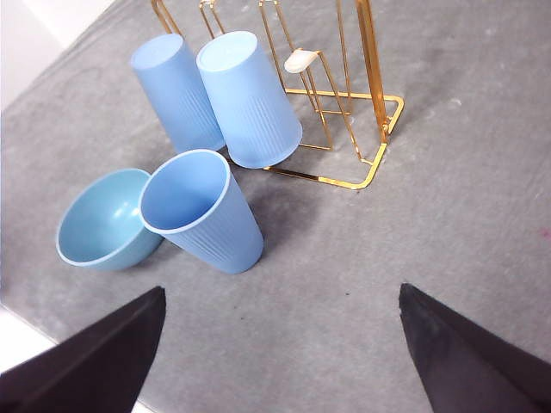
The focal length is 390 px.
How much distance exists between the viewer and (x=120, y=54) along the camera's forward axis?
2.579ft

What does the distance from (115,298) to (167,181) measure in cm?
18.2

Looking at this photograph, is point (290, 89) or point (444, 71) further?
point (290, 89)

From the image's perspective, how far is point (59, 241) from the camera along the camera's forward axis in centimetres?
39.9

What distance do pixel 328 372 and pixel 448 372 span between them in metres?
0.221

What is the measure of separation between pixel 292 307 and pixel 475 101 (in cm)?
24.7

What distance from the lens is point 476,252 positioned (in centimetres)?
28.4

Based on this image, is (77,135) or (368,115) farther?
(77,135)

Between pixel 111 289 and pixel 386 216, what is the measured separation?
0.324 meters

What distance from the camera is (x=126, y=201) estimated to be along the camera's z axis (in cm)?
44.8

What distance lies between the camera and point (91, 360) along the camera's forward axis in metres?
0.083

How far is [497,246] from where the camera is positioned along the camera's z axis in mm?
279

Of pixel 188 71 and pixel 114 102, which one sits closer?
pixel 188 71

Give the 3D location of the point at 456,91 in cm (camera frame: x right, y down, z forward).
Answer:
(16.5, -10.8, 37.0)

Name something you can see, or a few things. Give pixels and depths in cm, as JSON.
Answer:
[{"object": "bowl", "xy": [104, 219], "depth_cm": 44.0}]

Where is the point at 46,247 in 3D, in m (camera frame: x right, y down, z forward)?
(-0.321, 0.057, 0.529)

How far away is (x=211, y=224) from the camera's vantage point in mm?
293

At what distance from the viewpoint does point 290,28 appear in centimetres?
58.0
